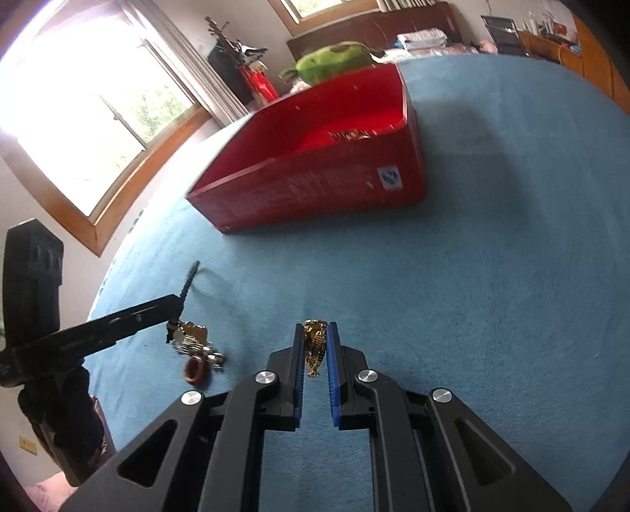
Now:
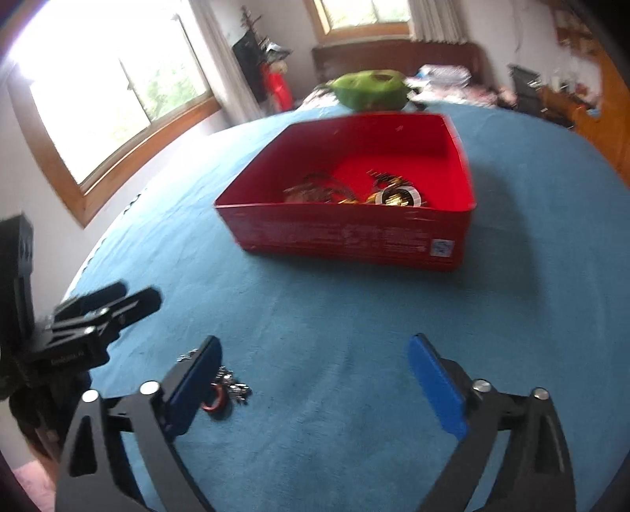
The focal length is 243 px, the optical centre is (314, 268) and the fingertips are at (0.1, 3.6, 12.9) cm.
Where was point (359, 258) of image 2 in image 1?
[319, 212]
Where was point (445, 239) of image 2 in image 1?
[386, 166]
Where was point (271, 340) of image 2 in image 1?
[241, 306]
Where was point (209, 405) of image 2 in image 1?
[192, 378]
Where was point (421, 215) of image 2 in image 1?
[352, 147]
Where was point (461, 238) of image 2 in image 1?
[411, 164]
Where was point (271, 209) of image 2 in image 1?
[227, 185]
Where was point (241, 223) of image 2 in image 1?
[209, 206]
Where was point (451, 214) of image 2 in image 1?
[382, 136]
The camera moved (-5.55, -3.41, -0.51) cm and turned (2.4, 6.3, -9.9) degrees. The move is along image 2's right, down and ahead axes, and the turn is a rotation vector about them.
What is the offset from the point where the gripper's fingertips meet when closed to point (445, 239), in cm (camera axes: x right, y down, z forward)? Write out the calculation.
In image 1: (386, 166)
Lens distortion: too large to triangulate
Estimated depth ≈ 16.9 cm
Right of the camera ≈ 10.2 cm
Down from the camera ≈ -2.3 cm
Offset = (right, down, depth) - fingertips = (10.2, -2.3, 16.9) - (0.1, 3.6, 12.9) = (10.1, -5.9, 4.0) cm
Is that point where the fingertips would close? no
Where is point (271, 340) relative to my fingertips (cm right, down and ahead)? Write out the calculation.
In image 1: (241, 306)
Lens distortion: small
Without the rotation = (241, 306) rotated by (-2.4, -6.3, 9.9) degrees = (204, 302)
Disparity in x = 204 - 271 = -67 px
Pixels from centre = 204 - 314 = -110 px
Depth = (focal length · move right - pixels from centre · move ahead) / disparity = (243 · (-5.55) - (-110) · (-0.51)) / (-67) = (-1348.65 - 56.1) / (-67) = -1404.75 / (-67) = 21.0 cm
Right of the camera ≈ -3.9 cm
Down from the camera ≈ 6.4 cm
Offset = (right, down, depth) - fingertips = (-3.9, 6.4, 21.0) - (0.1, 3.6, 12.9) = (-4.0, 2.8, 8.1) cm
Is that point where the fingertips would close? no
